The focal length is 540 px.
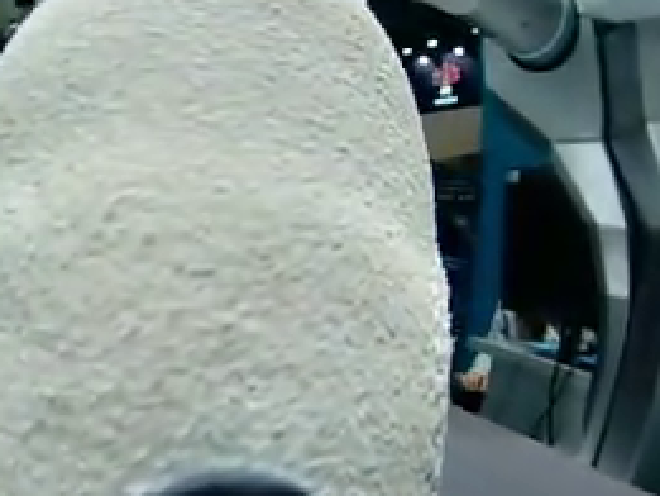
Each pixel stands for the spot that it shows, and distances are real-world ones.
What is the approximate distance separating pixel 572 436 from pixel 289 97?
113.2 centimetres

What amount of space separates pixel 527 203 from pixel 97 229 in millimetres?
1383

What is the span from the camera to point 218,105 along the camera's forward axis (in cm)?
5.6

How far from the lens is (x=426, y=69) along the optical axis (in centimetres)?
510.8

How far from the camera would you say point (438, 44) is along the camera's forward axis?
16.398 ft

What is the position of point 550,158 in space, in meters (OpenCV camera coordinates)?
(0.289, -0.118, 0.638)

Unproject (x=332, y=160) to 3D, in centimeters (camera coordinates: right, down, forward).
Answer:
(0.1, -1.0, 6.0)

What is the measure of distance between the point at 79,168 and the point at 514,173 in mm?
1417

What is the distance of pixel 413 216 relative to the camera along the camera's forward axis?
0.06 m

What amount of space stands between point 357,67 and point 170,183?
29 millimetres

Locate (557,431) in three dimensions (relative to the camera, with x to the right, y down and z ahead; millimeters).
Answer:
(520, 349, 1038)

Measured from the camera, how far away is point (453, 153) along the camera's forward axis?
4.70 meters

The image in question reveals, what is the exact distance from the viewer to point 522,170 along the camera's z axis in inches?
52.32

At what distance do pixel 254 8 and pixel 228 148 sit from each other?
0.02 meters

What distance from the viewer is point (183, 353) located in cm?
4.8

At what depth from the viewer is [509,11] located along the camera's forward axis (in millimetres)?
531

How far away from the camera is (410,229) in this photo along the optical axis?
63 millimetres

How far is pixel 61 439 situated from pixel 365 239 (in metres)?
0.04
